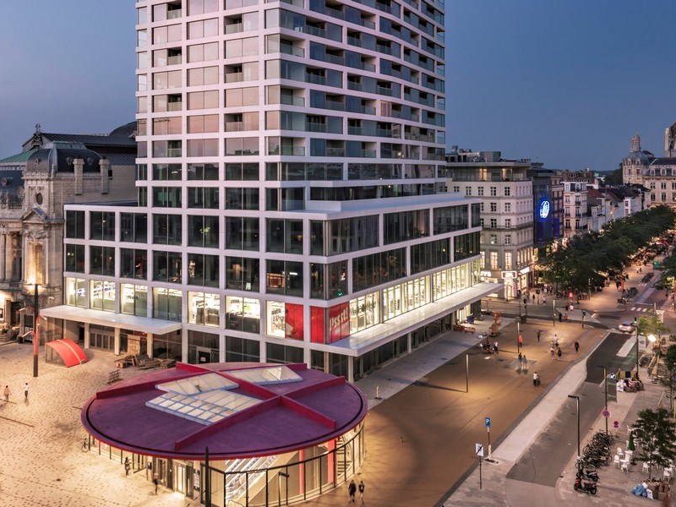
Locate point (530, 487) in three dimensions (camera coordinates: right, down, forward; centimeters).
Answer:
(1247, 1516, 3988)

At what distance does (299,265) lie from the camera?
195 ft

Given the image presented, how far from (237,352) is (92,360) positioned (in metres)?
18.4

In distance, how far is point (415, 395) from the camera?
57.4 meters

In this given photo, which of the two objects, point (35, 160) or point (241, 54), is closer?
point (241, 54)

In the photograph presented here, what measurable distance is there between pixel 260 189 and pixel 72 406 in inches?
1046

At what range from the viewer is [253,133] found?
6315cm

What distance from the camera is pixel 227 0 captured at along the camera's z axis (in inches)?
2529

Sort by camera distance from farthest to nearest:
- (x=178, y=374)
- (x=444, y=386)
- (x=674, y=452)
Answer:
(x=444, y=386) → (x=178, y=374) → (x=674, y=452)

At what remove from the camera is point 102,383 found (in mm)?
61790

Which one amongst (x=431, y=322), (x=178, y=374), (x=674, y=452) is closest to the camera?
(x=674, y=452)

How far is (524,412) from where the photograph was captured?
5332cm

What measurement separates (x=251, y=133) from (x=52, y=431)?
33000 millimetres

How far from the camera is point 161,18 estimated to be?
69.1 metres

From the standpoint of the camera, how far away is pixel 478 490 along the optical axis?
129 feet

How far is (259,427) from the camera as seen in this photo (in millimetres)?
38517

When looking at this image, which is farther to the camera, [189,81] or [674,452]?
[189,81]

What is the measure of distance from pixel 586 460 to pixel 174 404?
28.7m

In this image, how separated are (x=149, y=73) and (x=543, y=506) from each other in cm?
5882

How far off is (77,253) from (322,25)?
39.7m

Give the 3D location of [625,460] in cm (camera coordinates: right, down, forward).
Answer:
(1973, 1417, 4209)

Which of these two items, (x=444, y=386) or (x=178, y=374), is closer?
(x=178, y=374)

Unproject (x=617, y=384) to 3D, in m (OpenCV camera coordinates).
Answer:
(27.29, 12.76, 59.99)
